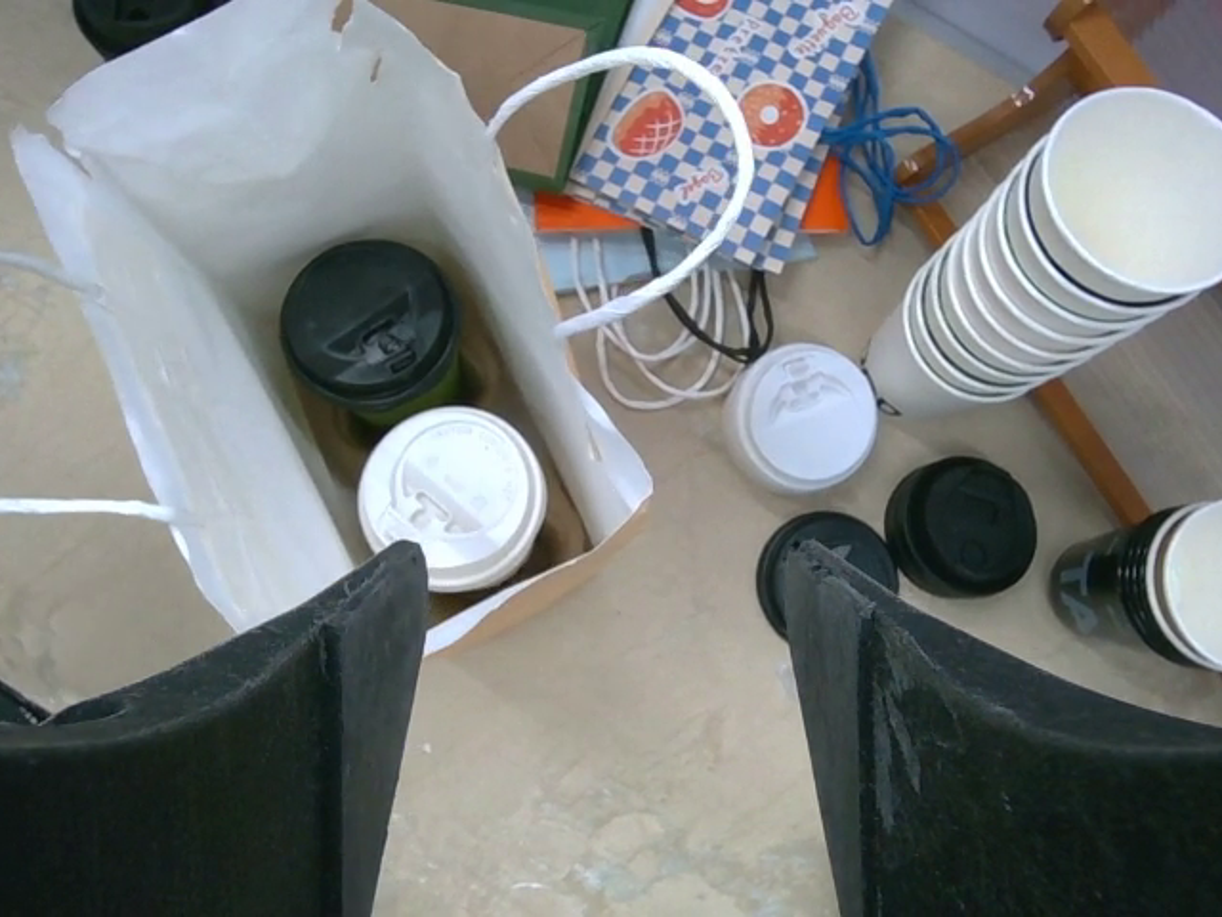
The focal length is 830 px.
Operator: Do you know how wide the black lid seen at <961, 526> is (centimeters)? A rough figure will do.
Robot: approx. 9 centimeters
Operator: Between the bag seen at <275, 138> and the white-lidded cup seen at <449, 482>, how far is it (centimeters)? A rough figure will do.
Robot: approx. 16 centimeters
Operator: Tell me the distance from the viewpoint to the black lid seen at <961, 526>. I need it in centimeters. A rough figure will do.
Robot: approx. 50 centimeters
Operator: I want to know how far the bag is from the camera. I need it in centimeters. A rough figure will do.
Robot: approx. 32 centimeters
Operator: Find the distance between the white-lidded cup seen at <449, 482> and the camera. I need it in centimeters. A rough figure will do.
Robot: approx. 40 centimeters
